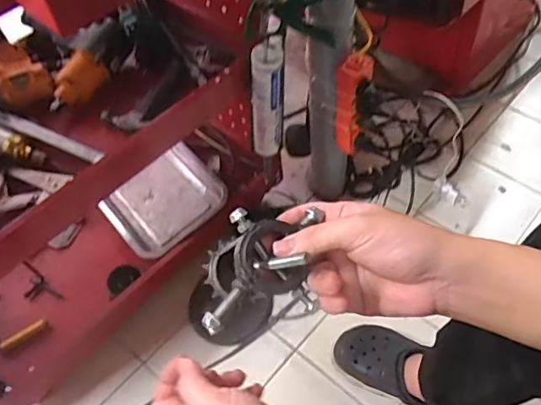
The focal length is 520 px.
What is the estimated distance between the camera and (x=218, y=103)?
1.06 m

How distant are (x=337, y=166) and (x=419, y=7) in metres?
0.37

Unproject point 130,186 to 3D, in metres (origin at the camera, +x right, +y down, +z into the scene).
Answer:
(-0.300, -0.034, 1.129)

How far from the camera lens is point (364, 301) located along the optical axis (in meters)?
0.35

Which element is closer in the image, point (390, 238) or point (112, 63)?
point (390, 238)

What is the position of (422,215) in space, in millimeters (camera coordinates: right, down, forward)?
(330, 28, 1122)

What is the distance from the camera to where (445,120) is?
1237 mm

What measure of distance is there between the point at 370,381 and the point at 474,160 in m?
0.60

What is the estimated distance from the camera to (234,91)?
101.5 centimetres

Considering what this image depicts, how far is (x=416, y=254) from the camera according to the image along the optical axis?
1.037 ft

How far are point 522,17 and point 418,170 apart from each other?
0.71 metres

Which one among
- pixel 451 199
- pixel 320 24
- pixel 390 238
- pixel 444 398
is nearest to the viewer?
pixel 390 238

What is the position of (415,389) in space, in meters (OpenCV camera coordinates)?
(0.230, 0.297, 0.819)

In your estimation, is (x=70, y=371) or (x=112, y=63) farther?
(x=70, y=371)

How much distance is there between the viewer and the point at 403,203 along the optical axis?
3.852 ft

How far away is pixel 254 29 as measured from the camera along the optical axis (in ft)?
2.51

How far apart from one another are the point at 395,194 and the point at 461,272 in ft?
2.87

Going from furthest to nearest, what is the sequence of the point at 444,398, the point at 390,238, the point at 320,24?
the point at 320,24
the point at 444,398
the point at 390,238

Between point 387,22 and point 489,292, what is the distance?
0.90 metres

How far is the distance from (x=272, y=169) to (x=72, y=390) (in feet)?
1.87

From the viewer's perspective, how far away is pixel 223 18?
890 mm

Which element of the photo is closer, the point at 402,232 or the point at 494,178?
the point at 402,232

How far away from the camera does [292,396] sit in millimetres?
982
